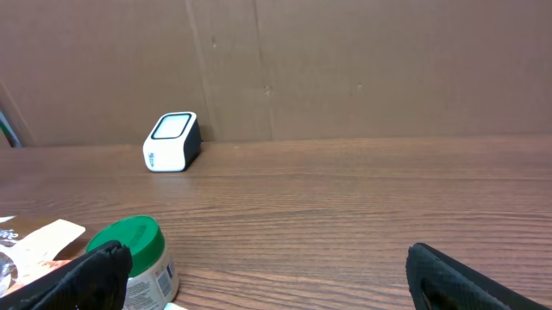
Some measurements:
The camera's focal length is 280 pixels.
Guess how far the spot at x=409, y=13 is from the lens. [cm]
It's roughly 48.5cm from the lens.
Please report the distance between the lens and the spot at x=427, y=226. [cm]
It's about 34.5cm away.
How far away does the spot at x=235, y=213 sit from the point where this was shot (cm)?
Close to 41.5cm.
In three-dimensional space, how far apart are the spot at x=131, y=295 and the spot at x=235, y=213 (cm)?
It comes to 18.0cm.
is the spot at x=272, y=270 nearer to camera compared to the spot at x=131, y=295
no
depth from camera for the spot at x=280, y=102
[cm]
Around 61.0cm.
